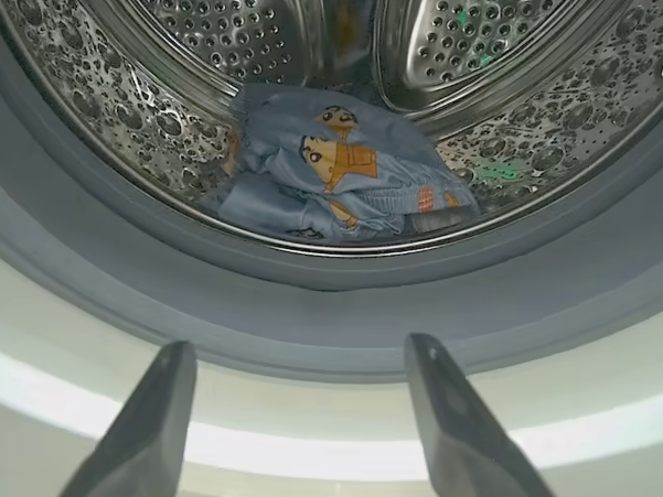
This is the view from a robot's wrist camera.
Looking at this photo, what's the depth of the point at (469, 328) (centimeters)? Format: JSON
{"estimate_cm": 24.9}

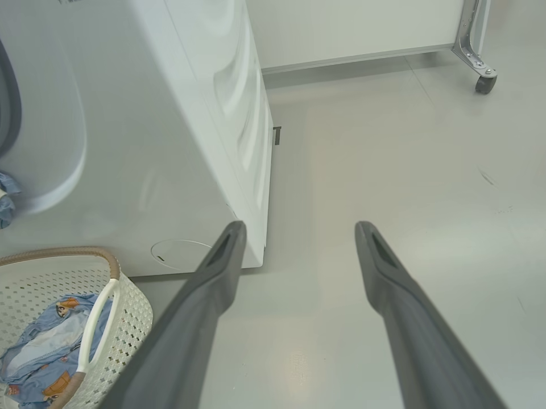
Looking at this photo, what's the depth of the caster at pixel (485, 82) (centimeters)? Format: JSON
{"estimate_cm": 70.5}

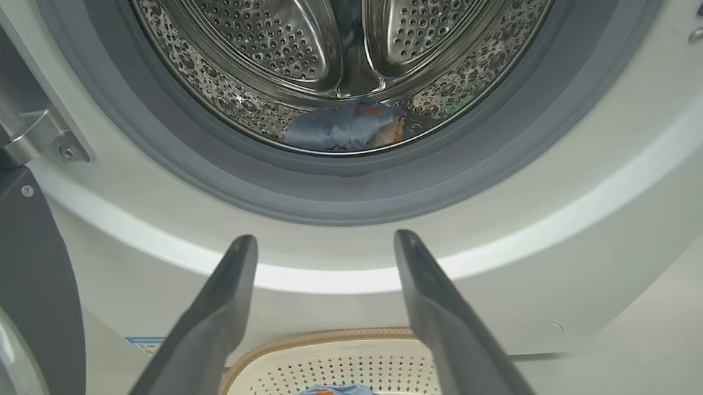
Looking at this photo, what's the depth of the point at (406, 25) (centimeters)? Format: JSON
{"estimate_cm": 50.0}

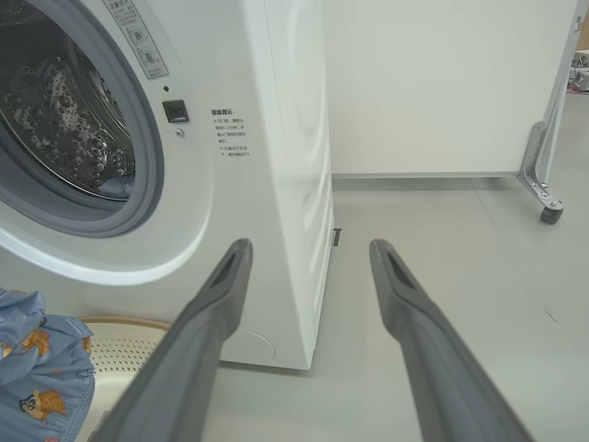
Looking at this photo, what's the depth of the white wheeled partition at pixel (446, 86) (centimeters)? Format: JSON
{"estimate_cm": 81.4}

